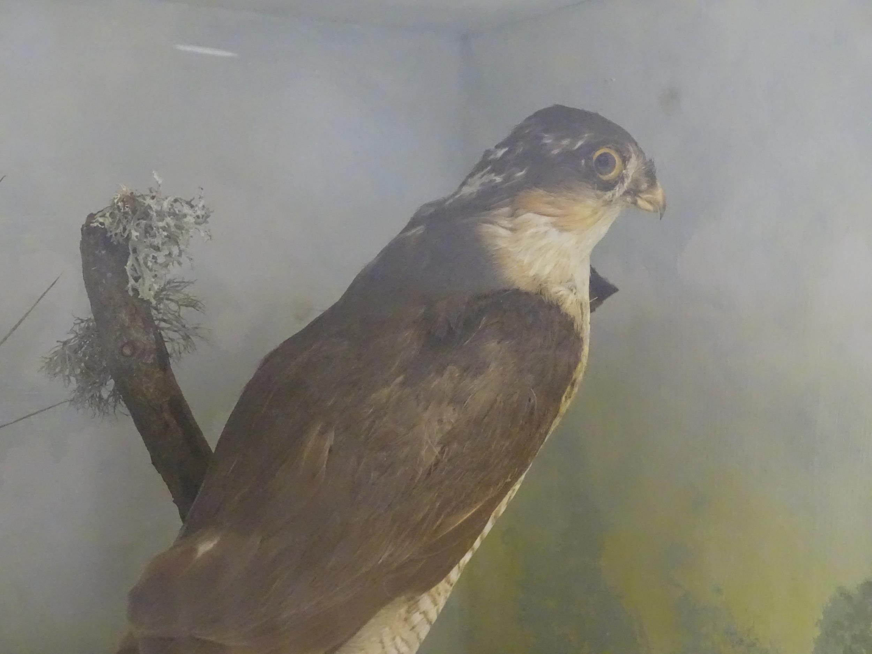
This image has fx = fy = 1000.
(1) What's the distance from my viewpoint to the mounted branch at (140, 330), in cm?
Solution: It's about 34.0 cm away.
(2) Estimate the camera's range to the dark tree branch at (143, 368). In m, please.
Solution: Maybe 0.345 m.
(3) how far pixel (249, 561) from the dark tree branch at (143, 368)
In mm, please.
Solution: About 78 mm.
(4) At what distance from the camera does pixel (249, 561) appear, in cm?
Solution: About 32.0 cm.
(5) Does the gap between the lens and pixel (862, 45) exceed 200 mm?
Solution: yes
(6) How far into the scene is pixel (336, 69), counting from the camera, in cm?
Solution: I'd say 40.3 cm.
